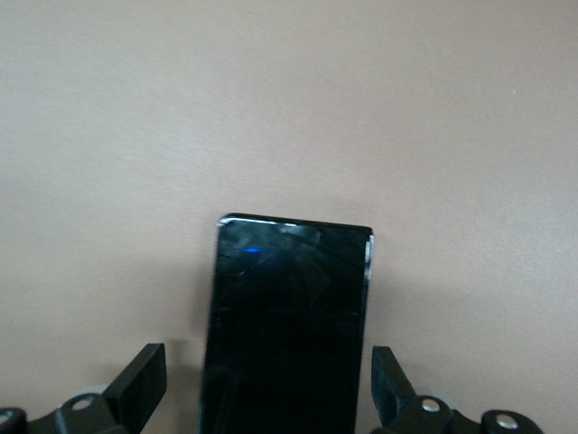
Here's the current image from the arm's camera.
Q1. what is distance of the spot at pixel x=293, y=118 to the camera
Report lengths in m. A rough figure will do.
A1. Approx. 0.17 meters

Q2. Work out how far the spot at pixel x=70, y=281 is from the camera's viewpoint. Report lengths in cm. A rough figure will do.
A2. Approx. 16 centimeters

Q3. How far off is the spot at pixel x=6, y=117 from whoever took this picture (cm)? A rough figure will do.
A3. Approx. 16 centimeters

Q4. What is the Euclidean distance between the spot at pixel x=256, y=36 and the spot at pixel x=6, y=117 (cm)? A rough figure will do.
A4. Approx. 12 centimeters

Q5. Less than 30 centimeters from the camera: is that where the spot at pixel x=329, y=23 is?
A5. Yes

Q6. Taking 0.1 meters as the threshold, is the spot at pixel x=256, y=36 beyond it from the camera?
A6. Yes

